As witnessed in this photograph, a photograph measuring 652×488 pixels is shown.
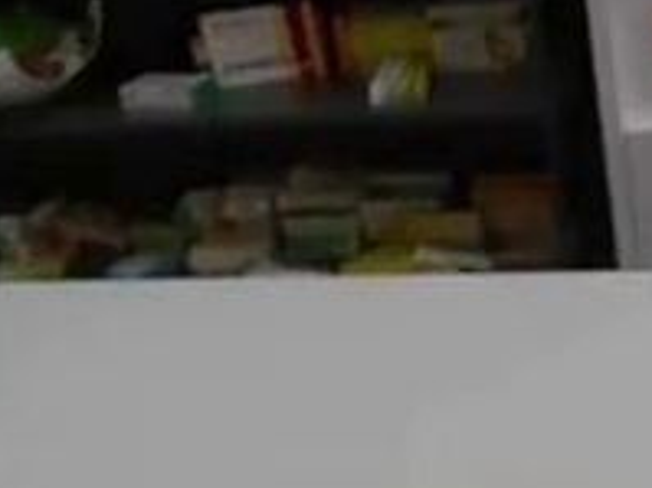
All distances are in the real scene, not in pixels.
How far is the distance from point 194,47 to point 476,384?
1.490 m

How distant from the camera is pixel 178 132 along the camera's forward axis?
68.29 inches

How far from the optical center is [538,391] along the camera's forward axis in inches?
15.52

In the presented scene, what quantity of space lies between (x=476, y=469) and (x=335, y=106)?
4.311ft

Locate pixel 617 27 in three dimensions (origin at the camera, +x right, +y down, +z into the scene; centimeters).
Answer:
(35.2, -26.4, 131.5)

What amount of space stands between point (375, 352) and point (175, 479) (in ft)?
0.304

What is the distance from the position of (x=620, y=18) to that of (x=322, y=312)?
3.114 feet

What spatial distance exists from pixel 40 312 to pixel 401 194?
1.333m

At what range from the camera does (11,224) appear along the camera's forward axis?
2.155 meters

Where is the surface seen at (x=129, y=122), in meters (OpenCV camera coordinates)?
(-0.275, -0.172, 1.766)

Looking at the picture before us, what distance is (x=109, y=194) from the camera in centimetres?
215.6

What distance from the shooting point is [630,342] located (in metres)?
0.403

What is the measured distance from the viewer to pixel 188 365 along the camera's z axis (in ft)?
1.551

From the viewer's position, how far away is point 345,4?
178.5 cm

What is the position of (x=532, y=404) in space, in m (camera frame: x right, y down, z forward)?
(0.074, 0.058, 0.387)

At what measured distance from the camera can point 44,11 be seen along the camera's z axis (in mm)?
2019

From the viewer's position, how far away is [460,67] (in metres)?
1.653
